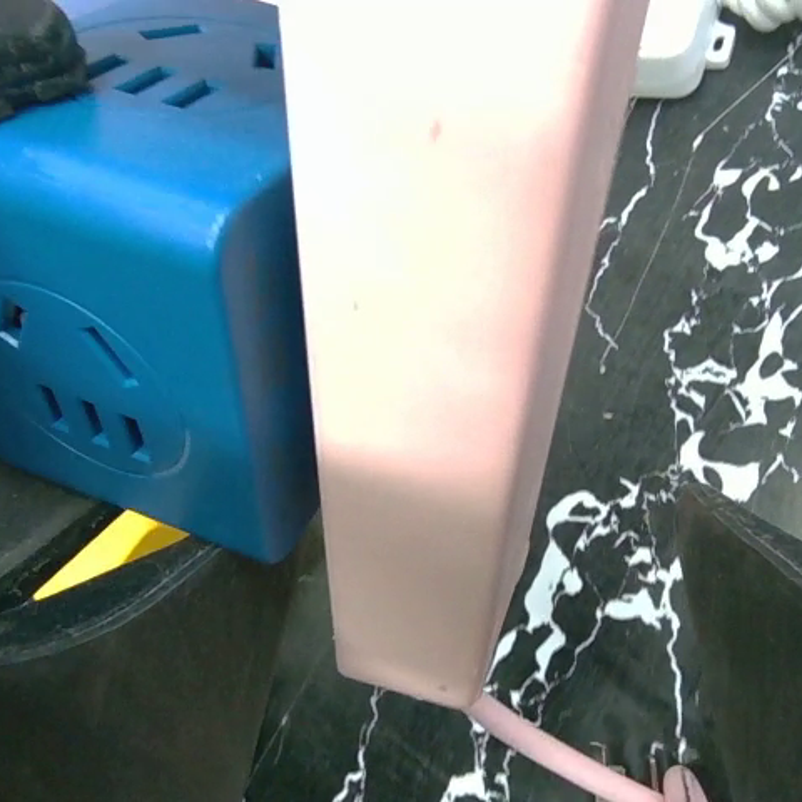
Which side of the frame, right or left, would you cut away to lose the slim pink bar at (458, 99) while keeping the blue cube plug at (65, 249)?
Right.
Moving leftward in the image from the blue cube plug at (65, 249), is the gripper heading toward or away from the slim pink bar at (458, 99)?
Away from.
